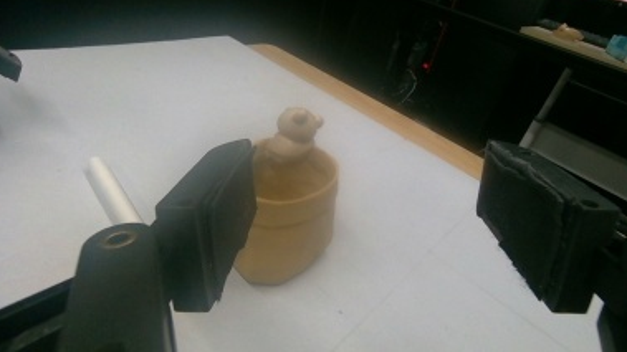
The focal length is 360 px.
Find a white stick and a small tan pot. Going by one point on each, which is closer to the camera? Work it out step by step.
White stick: at (116, 204), depth ~ 26.6 cm
Small tan pot: at (288, 240), depth ~ 22.1 cm
Compare the depths: 22.1 < 26.6
Closer: small tan pot
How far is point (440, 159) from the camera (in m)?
0.442
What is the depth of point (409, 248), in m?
0.303
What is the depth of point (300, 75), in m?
0.592
